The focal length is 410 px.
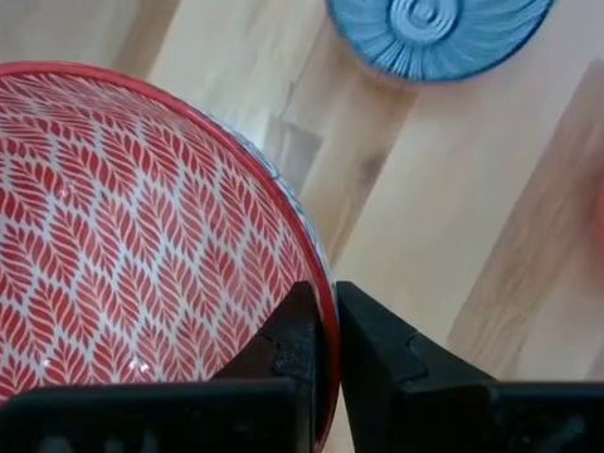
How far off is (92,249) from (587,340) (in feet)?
1.09

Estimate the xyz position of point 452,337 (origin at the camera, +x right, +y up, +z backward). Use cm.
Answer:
(11.2, -8.3, -30.6)

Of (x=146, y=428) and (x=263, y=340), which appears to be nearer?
(x=146, y=428)

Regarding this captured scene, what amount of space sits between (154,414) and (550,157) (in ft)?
1.07

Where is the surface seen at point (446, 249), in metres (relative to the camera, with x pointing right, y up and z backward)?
(0.106, -0.017, -0.303)

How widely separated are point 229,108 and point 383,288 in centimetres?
17.8

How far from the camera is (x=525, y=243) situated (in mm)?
299

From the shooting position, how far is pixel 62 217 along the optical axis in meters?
0.13

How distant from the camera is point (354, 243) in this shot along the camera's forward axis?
12.07 inches

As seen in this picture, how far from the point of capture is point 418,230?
303 mm

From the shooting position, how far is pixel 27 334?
13.3 cm

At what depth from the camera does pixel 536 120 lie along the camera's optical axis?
0.29 m

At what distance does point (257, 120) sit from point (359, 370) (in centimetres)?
25.7

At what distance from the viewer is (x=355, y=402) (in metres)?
0.08

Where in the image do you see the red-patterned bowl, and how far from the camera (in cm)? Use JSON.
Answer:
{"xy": [71, 252], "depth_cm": 13.3}

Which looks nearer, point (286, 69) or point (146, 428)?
point (146, 428)

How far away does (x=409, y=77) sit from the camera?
0.821 feet
